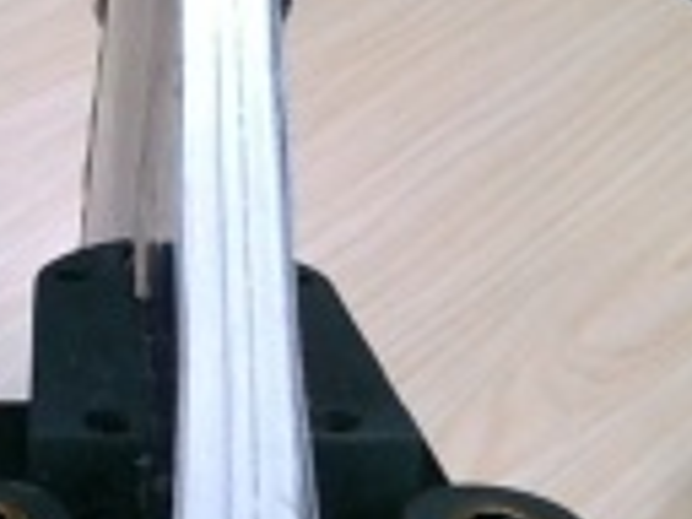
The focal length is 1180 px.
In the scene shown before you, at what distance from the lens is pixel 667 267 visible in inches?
22.97

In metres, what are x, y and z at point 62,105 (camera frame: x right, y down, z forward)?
(-0.134, -0.074, 0.547)

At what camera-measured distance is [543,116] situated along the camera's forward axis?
0.61m

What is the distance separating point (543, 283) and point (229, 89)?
0.49 metres

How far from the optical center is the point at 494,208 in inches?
22.75

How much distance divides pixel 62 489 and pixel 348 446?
0.02 m

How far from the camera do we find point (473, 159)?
1.936 ft

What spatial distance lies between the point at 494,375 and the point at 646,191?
135mm

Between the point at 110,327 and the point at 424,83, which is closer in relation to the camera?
the point at 110,327

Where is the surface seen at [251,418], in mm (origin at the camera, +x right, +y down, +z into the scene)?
(-6, 10, 72)

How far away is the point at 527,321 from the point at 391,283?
0.06m

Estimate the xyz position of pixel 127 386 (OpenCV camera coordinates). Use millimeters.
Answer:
(-16, 10, 87)

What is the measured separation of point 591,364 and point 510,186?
0.09m

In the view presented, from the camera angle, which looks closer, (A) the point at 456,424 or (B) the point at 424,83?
(A) the point at 456,424

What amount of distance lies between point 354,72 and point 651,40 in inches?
6.41

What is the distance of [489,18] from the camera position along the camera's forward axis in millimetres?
641

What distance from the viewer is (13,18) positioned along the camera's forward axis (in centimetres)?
56.7

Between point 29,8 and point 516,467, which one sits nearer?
point 516,467

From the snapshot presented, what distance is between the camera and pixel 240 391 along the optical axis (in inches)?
2.86

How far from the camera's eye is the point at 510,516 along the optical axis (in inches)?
3.12

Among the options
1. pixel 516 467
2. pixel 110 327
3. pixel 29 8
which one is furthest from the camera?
pixel 29 8

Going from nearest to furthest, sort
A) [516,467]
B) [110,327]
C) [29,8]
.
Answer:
[110,327], [516,467], [29,8]

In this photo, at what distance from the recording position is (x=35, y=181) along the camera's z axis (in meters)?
0.52
